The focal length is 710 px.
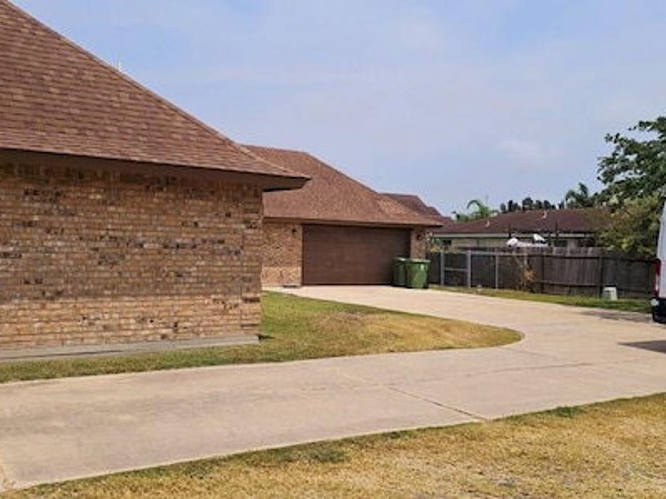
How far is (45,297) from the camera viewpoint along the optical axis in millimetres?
8525

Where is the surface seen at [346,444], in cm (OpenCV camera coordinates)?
(10, 144, 521)

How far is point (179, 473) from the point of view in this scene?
4.48 metres

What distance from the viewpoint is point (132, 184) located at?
356 inches

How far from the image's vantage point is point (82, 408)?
619 cm

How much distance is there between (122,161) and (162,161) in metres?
0.53

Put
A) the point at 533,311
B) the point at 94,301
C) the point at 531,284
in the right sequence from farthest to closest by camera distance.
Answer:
the point at 531,284 → the point at 533,311 → the point at 94,301

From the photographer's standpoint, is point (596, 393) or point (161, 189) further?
point (161, 189)

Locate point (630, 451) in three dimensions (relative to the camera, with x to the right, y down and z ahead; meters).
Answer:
(2.20, 1.50, 5.26)

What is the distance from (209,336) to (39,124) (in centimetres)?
350

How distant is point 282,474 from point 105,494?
109cm

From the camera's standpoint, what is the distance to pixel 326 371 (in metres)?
8.24

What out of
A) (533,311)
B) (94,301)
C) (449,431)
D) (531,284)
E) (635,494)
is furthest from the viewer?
(531,284)

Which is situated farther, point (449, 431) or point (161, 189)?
point (161, 189)

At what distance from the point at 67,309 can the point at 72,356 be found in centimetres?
58

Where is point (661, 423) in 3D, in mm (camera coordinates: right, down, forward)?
(2858, 1509, 6175)

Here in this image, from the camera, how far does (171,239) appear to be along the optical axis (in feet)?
30.7

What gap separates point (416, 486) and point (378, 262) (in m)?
21.8

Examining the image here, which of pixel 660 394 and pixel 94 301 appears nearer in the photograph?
pixel 660 394

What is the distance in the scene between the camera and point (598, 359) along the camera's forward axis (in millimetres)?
9736

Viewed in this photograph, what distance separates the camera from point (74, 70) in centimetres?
991

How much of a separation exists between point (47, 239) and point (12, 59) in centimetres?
269

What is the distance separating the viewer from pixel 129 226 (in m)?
9.03
